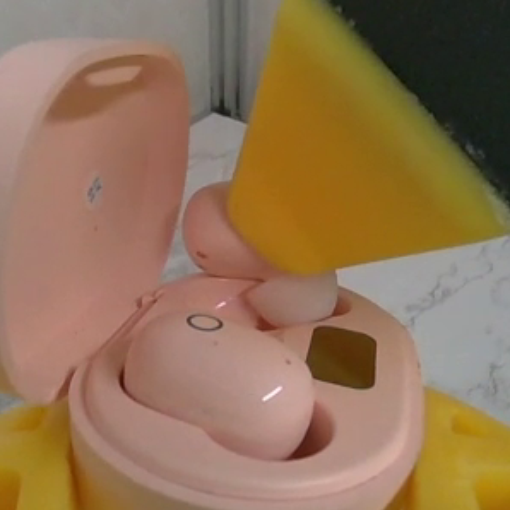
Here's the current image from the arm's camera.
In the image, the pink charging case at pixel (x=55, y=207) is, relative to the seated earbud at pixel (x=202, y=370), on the left.
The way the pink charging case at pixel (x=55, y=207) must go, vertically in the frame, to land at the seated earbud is down.
